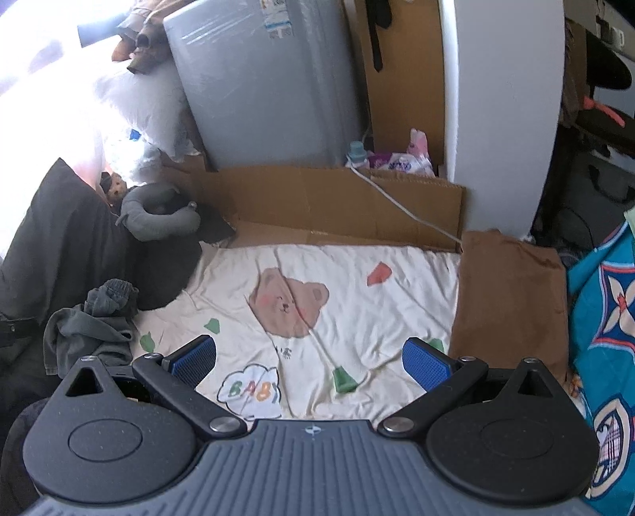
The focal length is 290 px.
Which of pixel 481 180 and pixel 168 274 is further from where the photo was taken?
pixel 168 274

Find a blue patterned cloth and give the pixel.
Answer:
(603, 318)

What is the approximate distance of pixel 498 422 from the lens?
5.0cm

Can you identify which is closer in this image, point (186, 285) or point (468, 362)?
point (468, 362)

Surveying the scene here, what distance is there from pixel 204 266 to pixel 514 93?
920mm

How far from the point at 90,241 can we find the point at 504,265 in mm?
1121

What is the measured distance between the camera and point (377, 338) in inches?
24.70

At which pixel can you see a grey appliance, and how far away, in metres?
(269,79), 0.646 metres

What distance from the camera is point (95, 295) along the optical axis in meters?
0.66

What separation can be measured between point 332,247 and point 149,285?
56.9cm

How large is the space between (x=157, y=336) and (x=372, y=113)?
37.30 inches

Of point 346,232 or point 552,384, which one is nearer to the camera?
point 552,384

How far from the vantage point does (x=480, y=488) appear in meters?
0.03

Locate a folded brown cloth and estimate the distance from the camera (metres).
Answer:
[512,298], 0.501 metres

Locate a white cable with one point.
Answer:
(401, 206)

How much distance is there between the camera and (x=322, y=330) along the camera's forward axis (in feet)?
2.19

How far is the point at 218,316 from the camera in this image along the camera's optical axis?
2.423ft

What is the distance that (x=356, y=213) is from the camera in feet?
2.63

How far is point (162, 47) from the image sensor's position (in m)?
0.63

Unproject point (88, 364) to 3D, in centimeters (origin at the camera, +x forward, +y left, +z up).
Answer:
(7.0, 7.3, -3.1)

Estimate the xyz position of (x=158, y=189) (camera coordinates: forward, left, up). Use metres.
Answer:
(0.926, 0.563, 0.283)
